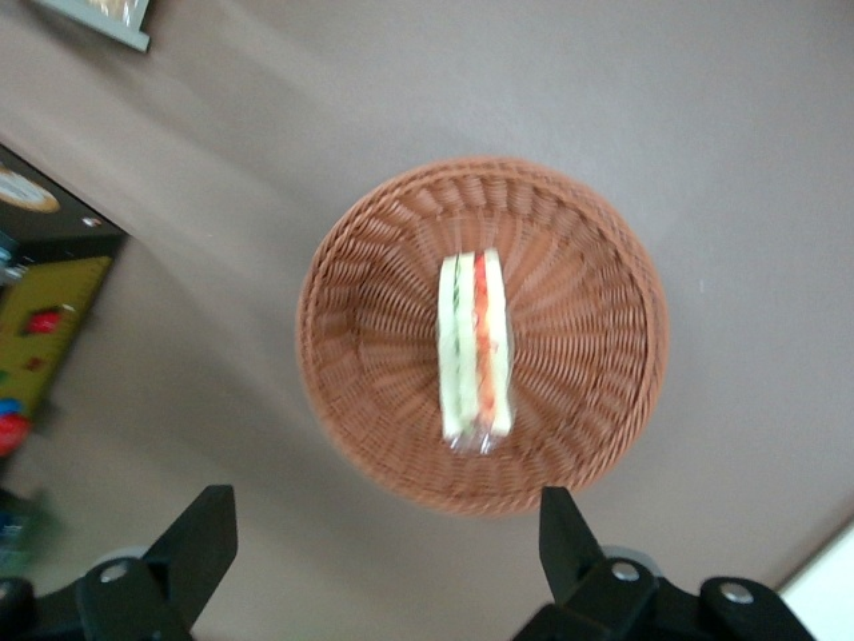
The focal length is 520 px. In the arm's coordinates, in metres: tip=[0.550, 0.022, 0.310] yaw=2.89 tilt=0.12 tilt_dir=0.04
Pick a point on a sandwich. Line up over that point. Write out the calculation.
Sandwich: pixel (475, 350)
Going straight down, the gripper lands at: (448, 336)
Error right in the picture: about 0.019 m
Error up in the picture: about -0.007 m
Picture right, in the arm's axes = (cos(yaw), sin(yaw)) = (cos(2.89), sin(2.89)) = (-0.969, 0.249)
Picture up, in the arm's axes = (-sin(yaw), cos(yaw)) = (-0.249, -0.969)
Move = error right * picture right + error up * picture up = 0.019 * (-0.969, 0.249) + (-0.007) * (-0.249, -0.969) = (-0.017, 0.012) m
New position = tip + move = (0.550, 0.022) + (-0.017, 0.012) = (0.533, 0.034) m
Length of the move = sqrt((-0.017)^2 + 0.012^2) = 0.021 m
Lined up to begin with (within 0.02 m)? 0.021 >= 0.02, so no
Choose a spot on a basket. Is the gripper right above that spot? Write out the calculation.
Basket: pixel (586, 428)
Going straight down, the gripper lands at: (448, 336)
Error right in the picture: about 0.113 m
Error up in the picture: about -0.089 m
Picture right, in the arm's axes = (cos(yaw), sin(yaw)) = (cos(2.89), sin(2.89)) = (-0.969, 0.249)
Picture up, in the arm's axes = (-sin(yaw), cos(yaw)) = (-0.249, -0.969)
Move = error right * picture right + error up * picture up = 0.113 * (-0.969, 0.249) + (-0.089) * (-0.249, -0.969) = (-0.087, 0.114) m
New position = tip + move = (0.550, 0.022) + (-0.087, 0.114) = (0.463, 0.136) m
Length of the move = sqrt((-0.087)^2 + 0.114^2) = 0.143 m
Lined up (within 0.02 m)? 0.143 >= 0.02, so no
